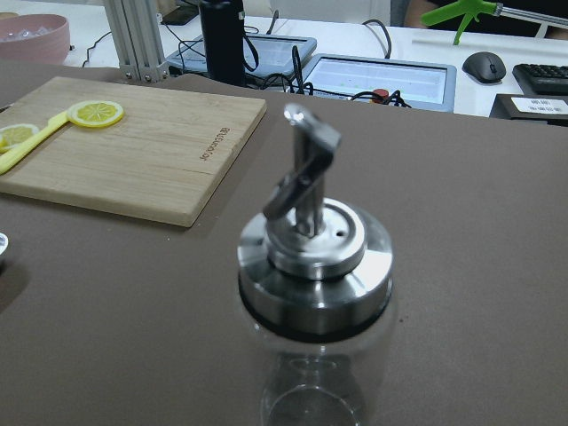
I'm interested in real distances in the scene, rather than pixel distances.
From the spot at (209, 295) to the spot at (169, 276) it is 0.040 m.
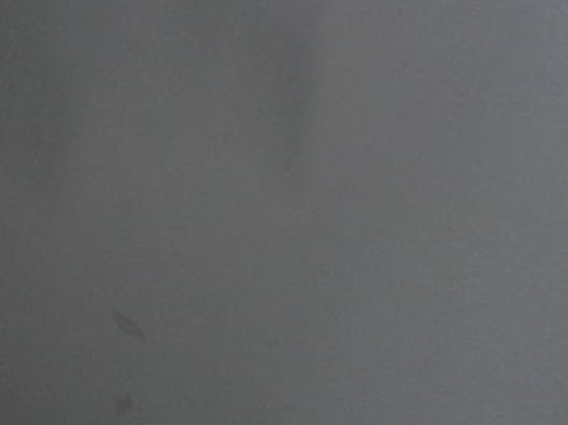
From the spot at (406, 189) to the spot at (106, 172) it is 0.118 m.
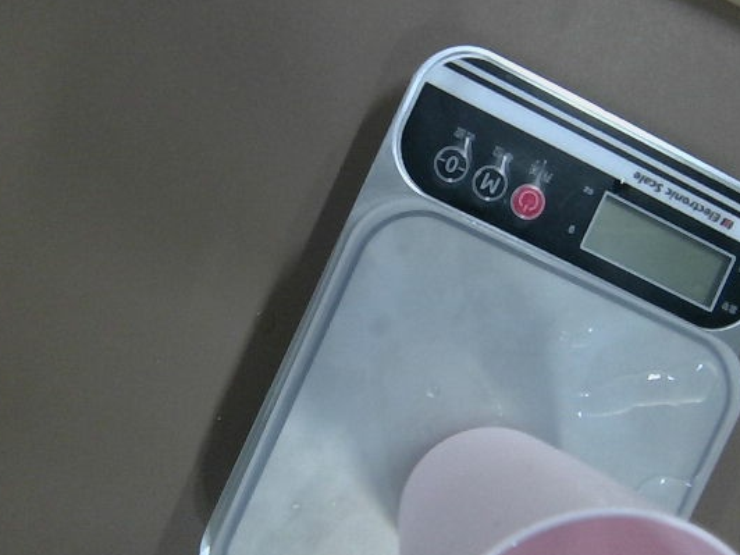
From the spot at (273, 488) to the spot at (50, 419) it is 0.088 m.
